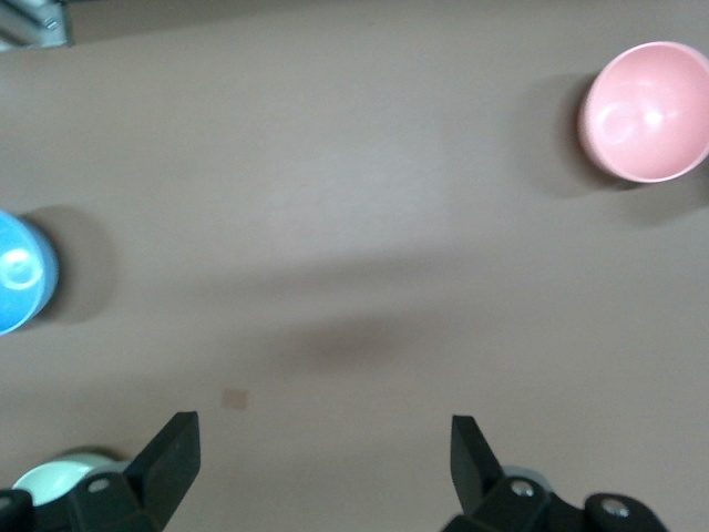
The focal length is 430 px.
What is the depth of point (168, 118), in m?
0.475
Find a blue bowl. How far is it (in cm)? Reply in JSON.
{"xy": [28, 257], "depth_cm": 47.8}
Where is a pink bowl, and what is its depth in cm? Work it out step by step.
Location: (644, 119)
Edge pixels: (644, 44), (644, 182)
Span in the image = 182 - 44 = 138 px
Physical span ≈ 13.5 cm
Depth = focal length * physical span / span in the image = 430 * 13.5 / 138 = 42.1 cm
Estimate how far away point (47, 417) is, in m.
0.504
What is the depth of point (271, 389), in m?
0.505
